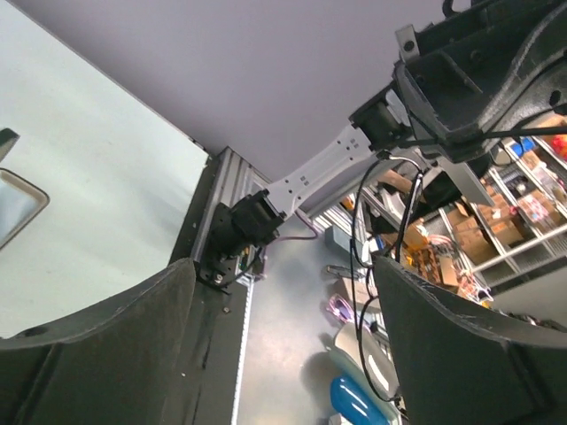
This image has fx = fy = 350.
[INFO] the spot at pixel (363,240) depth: 1.15 m
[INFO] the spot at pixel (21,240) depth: 0.41 m
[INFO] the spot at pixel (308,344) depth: 0.69 m
